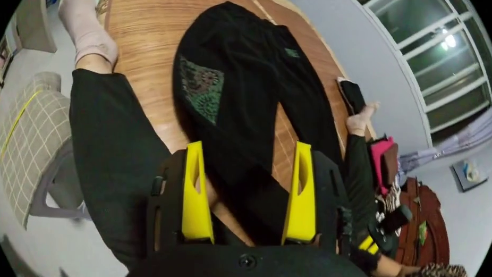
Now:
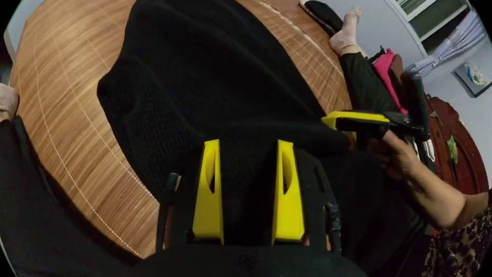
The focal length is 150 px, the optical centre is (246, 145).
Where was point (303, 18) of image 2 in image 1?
[334, 95]
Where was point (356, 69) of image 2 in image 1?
[356, 148]
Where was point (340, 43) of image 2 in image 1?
[353, 124]
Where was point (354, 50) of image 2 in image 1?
[360, 133]
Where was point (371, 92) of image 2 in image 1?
[359, 168]
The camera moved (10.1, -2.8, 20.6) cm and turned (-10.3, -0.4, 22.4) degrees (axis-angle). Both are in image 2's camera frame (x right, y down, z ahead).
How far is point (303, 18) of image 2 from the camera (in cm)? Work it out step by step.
Match in image 1: (334, 95)
Lens distortion: too large to triangulate
Depth ≈ 58.4 cm
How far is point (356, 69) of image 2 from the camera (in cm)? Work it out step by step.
Match in image 1: (356, 148)
Lens distortion: too large to triangulate
Depth ≈ 47.8 cm
